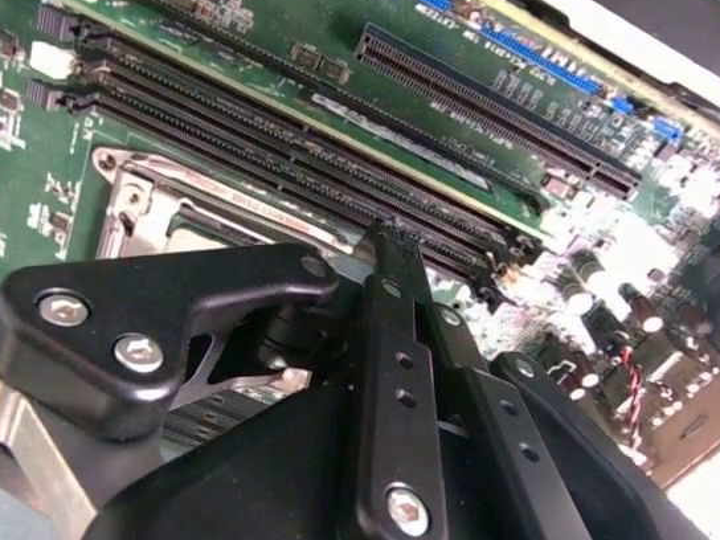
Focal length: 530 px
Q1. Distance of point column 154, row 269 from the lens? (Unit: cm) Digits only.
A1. 8.7

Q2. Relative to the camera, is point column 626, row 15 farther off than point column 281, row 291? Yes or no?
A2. no

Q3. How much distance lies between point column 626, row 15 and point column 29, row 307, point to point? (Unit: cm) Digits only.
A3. 9.4

